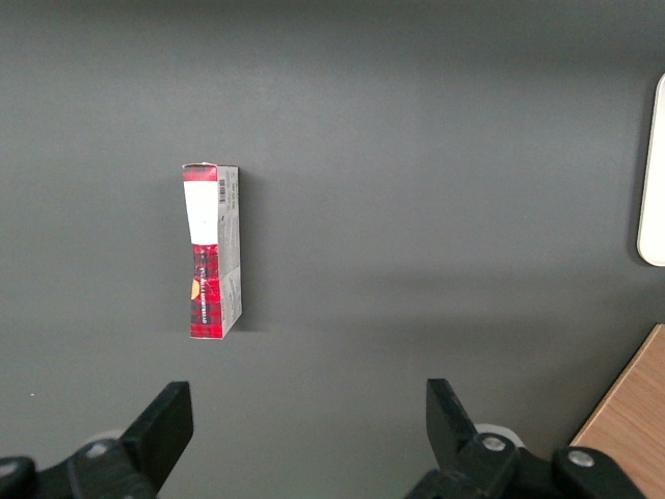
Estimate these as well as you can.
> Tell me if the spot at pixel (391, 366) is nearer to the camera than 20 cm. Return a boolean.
false
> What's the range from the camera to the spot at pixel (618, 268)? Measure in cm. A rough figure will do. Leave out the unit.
56
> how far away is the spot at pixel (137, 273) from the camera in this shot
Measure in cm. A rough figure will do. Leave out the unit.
55
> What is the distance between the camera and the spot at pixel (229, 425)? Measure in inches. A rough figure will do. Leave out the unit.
24
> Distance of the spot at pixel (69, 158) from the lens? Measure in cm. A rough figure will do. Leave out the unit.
52
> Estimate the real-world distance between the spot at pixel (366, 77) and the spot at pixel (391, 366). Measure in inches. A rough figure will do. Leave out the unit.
16
